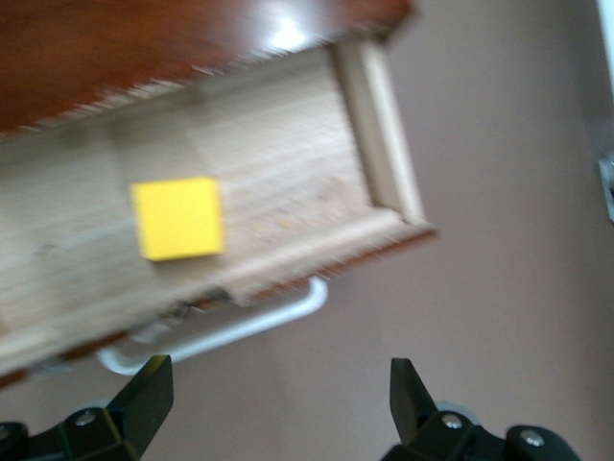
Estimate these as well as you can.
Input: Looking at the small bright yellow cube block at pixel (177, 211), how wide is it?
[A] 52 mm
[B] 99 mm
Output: A
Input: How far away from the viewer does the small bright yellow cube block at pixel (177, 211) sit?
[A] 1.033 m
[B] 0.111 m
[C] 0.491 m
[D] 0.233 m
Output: D
